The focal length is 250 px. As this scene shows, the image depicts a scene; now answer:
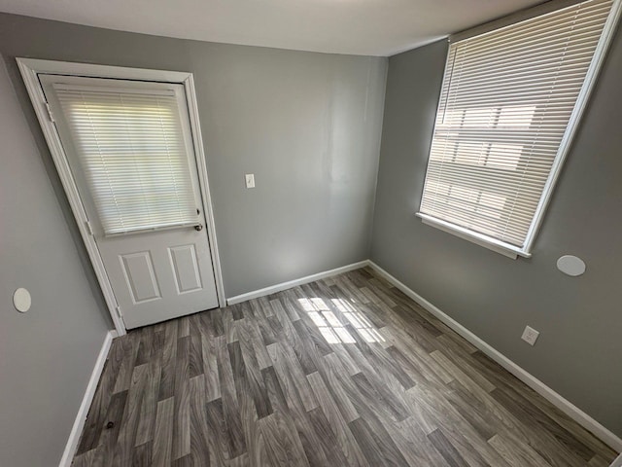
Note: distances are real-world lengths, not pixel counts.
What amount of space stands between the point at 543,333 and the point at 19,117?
3433 mm

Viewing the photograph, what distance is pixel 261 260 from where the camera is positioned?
254 centimetres

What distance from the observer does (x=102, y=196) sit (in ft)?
5.85

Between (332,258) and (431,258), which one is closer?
(431,258)

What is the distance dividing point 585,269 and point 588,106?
86cm

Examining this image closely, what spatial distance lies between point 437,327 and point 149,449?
87.7 inches

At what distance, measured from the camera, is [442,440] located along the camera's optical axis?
1446mm

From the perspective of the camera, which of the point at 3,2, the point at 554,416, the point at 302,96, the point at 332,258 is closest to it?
the point at 3,2

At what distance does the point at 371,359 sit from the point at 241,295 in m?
1.37

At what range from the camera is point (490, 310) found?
191 cm

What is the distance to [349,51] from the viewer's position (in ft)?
6.90

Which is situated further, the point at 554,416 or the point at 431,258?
the point at 431,258

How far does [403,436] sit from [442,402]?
0.37 metres

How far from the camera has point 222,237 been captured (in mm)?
2273

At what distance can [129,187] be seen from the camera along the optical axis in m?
1.83

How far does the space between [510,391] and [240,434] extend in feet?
5.86

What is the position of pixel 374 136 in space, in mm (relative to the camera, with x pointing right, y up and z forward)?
(660, 1003, 2613)

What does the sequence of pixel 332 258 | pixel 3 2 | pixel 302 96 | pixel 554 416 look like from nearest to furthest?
pixel 3 2 → pixel 554 416 → pixel 302 96 → pixel 332 258

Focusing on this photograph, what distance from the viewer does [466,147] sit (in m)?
1.85

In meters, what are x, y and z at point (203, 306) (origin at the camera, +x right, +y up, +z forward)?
(-1.03, -0.70, 2.41)

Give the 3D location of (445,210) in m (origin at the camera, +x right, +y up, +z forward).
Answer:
(1.12, 0.19, 2.10)

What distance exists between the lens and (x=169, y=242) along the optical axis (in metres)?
2.09

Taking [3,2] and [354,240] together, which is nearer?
[3,2]
